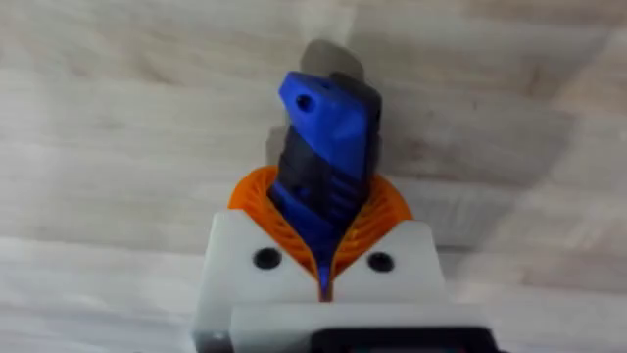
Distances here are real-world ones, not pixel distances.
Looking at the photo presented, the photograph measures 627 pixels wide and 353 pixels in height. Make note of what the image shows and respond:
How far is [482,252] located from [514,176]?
0.210 ft

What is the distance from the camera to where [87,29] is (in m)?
0.18

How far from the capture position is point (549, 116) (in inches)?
7.47

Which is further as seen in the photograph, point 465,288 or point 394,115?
point 465,288

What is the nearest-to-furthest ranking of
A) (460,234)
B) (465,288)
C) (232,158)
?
(232,158) < (460,234) < (465,288)

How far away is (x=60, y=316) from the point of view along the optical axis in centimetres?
31.7

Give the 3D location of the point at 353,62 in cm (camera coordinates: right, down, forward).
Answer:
(1.8, -5.5, 18.0)

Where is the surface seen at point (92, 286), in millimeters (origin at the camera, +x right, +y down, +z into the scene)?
(-184, 94, 292)

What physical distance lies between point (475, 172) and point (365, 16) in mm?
111

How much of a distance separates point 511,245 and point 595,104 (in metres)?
0.10

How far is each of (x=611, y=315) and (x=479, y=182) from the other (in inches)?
6.88

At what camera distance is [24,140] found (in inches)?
8.58

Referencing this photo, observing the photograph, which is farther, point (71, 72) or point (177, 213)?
point (177, 213)

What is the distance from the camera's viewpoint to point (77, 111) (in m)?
0.20

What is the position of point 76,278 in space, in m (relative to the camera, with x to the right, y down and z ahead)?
(-0.194, 0.086, 0.288)

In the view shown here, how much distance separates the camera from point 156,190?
0.23 meters

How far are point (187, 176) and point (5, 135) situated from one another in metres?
0.11

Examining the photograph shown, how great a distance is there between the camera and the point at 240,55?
7.14 inches

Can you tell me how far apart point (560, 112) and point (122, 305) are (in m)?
0.35

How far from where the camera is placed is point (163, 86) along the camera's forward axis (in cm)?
19.3

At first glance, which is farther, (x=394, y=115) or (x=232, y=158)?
(x=232, y=158)

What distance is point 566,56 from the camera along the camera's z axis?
17.2 cm

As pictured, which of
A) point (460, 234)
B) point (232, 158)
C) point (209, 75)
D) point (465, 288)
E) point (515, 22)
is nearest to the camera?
point (515, 22)
